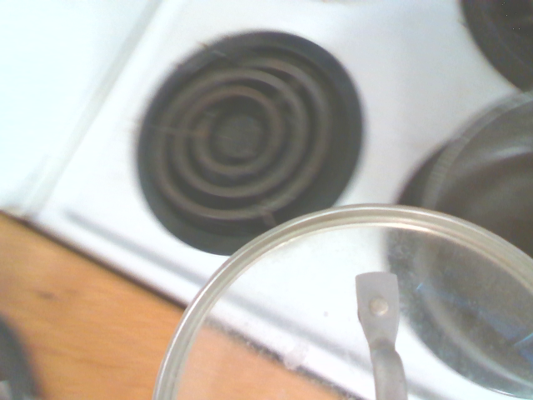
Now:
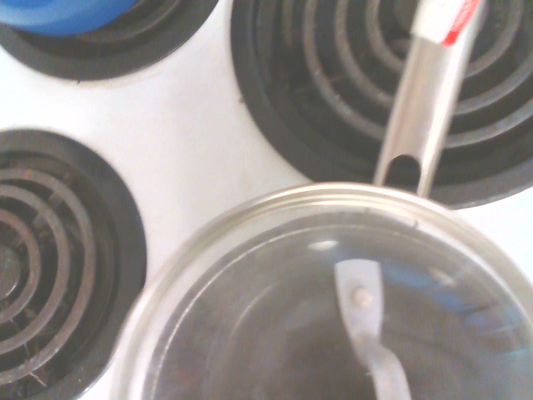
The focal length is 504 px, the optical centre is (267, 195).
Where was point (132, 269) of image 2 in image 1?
[355, 145]
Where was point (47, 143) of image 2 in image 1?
[291, 42]
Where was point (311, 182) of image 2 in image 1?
[521, 92]
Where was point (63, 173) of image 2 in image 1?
[304, 66]
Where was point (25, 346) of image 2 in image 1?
[262, 193]
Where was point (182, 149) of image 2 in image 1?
[405, 56]
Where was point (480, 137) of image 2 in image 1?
out of view
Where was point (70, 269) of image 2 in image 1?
[307, 138]
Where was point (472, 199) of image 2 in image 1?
out of view
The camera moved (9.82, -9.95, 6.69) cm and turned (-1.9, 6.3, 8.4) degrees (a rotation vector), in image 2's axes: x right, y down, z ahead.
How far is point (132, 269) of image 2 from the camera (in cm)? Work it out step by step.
Same point in image 1: (355, 145)
Lens distortion: small
Corrected for the turn = (355, 145) rotated by (1.9, -6.3, -8.4) degrees = (290, 121)
Parallax in x = 290 − 132 = 158 px
Pixels from centre = 290 − 267 = 23 px
Depth = (focal length × move right − pixels from centre × move ahead) ÷ parallax = (504 × 9.82 − 23 × 6.69) ÷ 158 = (4949.28 − 153.87) ÷ 158 = 4795.41 ÷ 158 = 30.4 cm
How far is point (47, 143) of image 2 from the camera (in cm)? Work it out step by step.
Same point in image 1: (291, 42)
Lens distortion: small
Corrected for the turn = (291, 42) rotated by (1.9, -6.3, -8.4) degrees = (211, 25)
Parallax in x = 211 − 47 = 164 px
Pixels from centre = 211 − 267 = -56 px
Depth = (focal length × move right − pixels from centre × move ahead) ÷ parallax = (504 × 9.82 − (-56) × 6.69) ÷ 164 = (4949.28 − (-374.64)) ÷ 164 = 5323.92 ÷ 164 = 32.5 cm
